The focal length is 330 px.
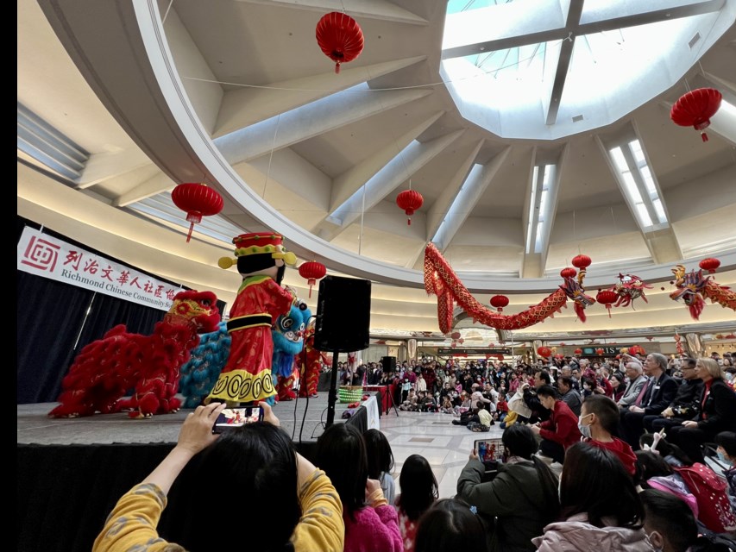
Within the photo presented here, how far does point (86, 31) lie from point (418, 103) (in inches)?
242

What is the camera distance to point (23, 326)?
5.33m

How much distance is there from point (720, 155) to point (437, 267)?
10535 millimetres

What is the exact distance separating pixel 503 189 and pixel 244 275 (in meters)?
10.5

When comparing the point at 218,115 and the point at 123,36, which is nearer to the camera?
the point at 123,36

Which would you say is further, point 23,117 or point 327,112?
point 327,112

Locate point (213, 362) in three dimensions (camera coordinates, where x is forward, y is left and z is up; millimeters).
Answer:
(4019, 1794, -1013)

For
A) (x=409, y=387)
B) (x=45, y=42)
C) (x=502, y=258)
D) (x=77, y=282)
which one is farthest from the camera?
(x=502, y=258)

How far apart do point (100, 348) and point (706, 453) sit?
6.15m

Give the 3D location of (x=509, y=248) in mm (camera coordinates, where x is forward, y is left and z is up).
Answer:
(13138, -5702, 1094)

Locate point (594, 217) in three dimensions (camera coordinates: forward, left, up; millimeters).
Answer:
(12182, -8543, 2199)

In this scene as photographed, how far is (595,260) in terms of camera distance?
12.5 m

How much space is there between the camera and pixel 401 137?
8.43 meters

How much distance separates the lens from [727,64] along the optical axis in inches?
240

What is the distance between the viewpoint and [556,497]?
1.57 m

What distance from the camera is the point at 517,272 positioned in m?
13.2

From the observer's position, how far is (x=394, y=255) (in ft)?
41.3

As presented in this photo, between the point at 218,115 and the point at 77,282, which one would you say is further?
the point at 218,115

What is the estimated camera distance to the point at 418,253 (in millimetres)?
12097

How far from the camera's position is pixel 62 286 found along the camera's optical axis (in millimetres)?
5563

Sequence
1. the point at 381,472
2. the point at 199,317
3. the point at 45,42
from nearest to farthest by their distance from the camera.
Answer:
the point at 381,472, the point at 199,317, the point at 45,42

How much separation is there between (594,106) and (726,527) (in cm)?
945

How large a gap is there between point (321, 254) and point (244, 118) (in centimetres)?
363
